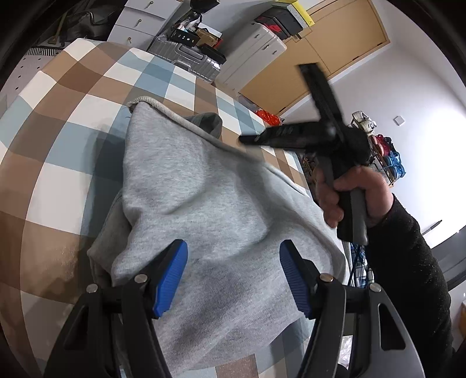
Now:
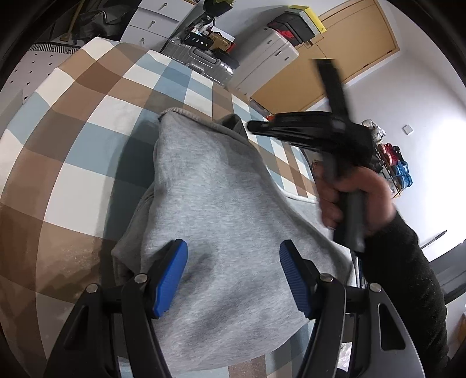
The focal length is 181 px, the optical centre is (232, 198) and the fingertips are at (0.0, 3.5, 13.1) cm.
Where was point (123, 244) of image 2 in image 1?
[98, 243]
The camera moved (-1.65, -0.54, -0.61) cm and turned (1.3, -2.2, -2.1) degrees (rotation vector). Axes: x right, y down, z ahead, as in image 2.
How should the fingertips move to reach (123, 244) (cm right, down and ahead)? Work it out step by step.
Same point in image 1: (98, 243)
Lens distortion: too large to triangulate
Depth by eye ≈ 11.3 cm
Right of the camera ≈ -8.1 cm
Down from the camera ≈ 3.4 cm
From the fingertips = (right, down, depth) - fingertips = (-8.1, 3.4, 11.3) - (0.0, 3.5, 13.1) = (-8.1, -0.1, -1.8) cm
Between the fingers? no
